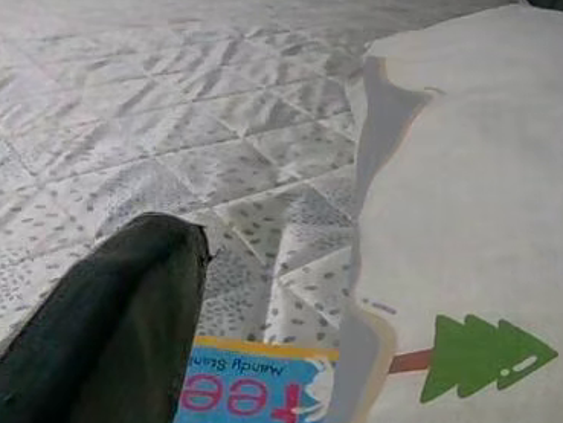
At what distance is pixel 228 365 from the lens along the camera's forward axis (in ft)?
1.288

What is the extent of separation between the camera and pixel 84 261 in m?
0.082

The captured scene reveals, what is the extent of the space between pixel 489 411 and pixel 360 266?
0.131 metres

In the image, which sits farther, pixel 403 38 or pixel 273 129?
pixel 273 129

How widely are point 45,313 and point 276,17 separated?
991 millimetres

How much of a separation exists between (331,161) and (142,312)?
1.801ft

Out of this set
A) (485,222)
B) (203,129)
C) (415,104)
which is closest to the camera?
(485,222)

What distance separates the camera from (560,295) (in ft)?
0.735

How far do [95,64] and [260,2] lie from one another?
14.84 inches

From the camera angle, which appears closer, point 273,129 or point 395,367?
point 395,367

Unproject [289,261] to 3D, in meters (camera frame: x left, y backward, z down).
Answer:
(-0.007, -0.487, 0.039)

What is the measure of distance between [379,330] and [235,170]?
1.158ft

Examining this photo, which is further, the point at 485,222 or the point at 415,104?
the point at 415,104

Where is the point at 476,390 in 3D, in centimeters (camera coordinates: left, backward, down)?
(-6.7, -20.7, 6.1)

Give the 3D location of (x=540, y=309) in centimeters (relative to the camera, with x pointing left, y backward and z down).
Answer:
(-9.7, -22.3, 3.7)

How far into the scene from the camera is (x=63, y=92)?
2.383 feet

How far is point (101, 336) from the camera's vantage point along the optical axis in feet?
0.223

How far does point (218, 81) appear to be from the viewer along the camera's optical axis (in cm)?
77.0

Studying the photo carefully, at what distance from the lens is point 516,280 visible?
0.782 ft

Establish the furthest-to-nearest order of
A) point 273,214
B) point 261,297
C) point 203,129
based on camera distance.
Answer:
point 203,129 → point 273,214 → point 261,297

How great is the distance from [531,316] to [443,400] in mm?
47

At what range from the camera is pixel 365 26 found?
3.218 ft

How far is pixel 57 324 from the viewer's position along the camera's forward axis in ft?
0.225
